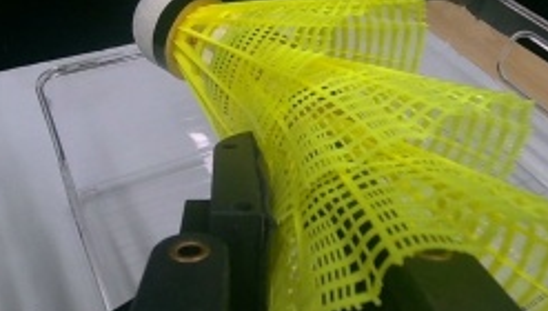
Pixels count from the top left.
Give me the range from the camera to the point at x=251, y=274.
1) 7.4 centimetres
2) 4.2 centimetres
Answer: 1
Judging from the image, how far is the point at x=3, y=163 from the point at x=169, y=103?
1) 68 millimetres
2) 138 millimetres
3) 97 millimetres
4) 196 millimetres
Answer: 3
